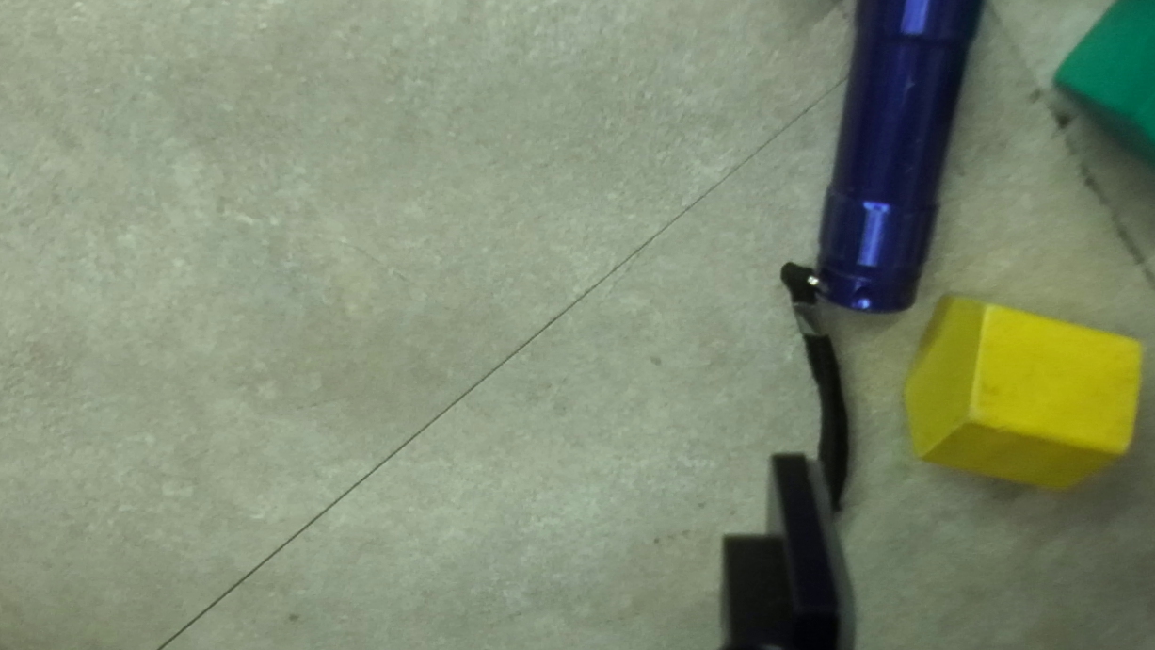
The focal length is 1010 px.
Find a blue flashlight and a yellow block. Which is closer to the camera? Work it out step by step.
Blue flashlight: at (921, 7), depth: about 19.2 cm
Yellow block: at (1020, 388), depth: about 22.3 cm
Depths: 19.2 < 22.3
Closer to the camera: blue flashlight
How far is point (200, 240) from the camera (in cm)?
22.7
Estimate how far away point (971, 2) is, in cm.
19.4
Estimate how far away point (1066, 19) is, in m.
0.217
